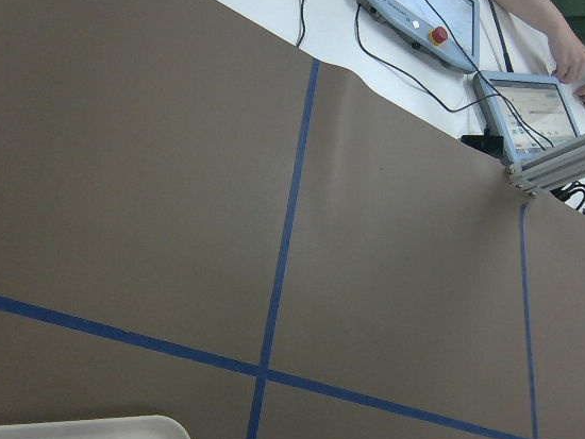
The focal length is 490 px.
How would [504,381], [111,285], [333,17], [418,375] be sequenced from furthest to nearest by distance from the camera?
[333,17] → [504,381] → [418,375] → [111,285]

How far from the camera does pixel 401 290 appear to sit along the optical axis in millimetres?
591

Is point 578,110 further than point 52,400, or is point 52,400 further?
point 578,110

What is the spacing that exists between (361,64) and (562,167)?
13.95 inches

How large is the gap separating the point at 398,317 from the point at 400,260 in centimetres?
7.0

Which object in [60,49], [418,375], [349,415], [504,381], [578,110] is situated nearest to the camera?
[60,49]

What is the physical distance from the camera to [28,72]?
43.2 cm

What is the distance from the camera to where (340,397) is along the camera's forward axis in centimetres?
50.1

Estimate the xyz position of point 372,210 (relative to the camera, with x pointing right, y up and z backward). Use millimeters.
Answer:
(98, 10, -607)

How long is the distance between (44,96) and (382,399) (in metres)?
0.447

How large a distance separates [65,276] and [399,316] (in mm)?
363

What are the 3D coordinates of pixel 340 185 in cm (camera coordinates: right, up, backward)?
(5.8, 4.1, -59.2)

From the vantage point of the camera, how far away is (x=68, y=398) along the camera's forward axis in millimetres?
372

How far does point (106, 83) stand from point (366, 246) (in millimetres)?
331

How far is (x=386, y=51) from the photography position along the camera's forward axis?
900 mm

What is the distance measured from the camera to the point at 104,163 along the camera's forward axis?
17.50 inches

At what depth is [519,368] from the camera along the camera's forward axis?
659 mm

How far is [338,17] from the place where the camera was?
0.858 meters

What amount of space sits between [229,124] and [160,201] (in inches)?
4.87

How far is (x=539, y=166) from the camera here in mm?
737

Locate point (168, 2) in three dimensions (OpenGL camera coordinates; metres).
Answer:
(-0.136, 0.239, -0.539)

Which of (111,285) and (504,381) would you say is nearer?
(111,285)

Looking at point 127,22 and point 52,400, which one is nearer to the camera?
point 52,400
